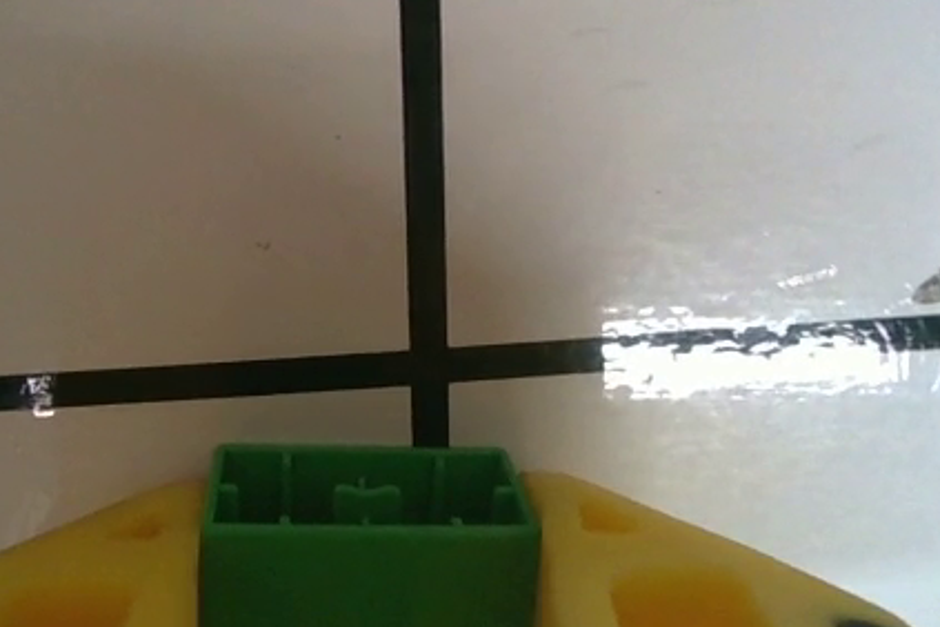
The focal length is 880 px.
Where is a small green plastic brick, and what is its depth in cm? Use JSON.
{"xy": [370, 574], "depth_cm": 8.0}
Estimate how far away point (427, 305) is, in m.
0.090
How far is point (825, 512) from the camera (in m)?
0.098
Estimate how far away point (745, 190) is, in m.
0.089
